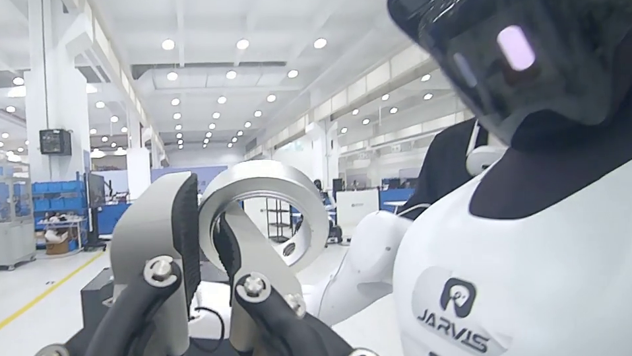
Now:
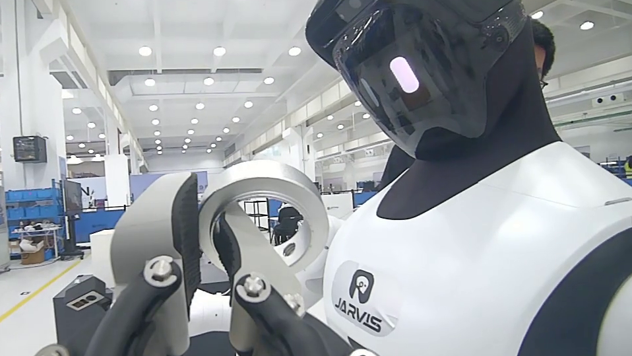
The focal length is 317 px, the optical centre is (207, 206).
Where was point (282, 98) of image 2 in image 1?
[305, 91]
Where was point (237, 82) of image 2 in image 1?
[260, 75]
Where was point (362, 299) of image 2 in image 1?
[460, 313]
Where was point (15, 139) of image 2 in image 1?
[41, 132]
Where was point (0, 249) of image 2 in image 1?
[27, 240]
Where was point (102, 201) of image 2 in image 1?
[124, 194]
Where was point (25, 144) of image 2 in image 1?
[51, 138]
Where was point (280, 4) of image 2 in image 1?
out of view
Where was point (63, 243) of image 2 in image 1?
[86, 235]
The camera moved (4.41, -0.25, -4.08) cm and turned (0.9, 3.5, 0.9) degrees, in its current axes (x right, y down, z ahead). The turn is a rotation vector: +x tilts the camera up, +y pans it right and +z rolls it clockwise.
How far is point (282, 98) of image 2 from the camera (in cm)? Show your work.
Match in image 1: (305, 91)
Lens distortion: small
Without the rotation = (305, 91) rotated by (-0.9, -3.5, -0.9) degrees = (282, 97)
Parallax in y = 97 - 98 = -1 px, too small to triangulate
Estimated depth ~ 860.9 cm
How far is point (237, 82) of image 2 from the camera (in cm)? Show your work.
Match in image 1: (260, 75)
Lens distortion: small
Without the rotation = (260, 75) rotated by (-0.9, -3.5, -0.9) degrees = (238, 81)
Parallax in x = 238 - 237 = 1 px, too small to triangulate
Estimated depth ~ 816.2 cm
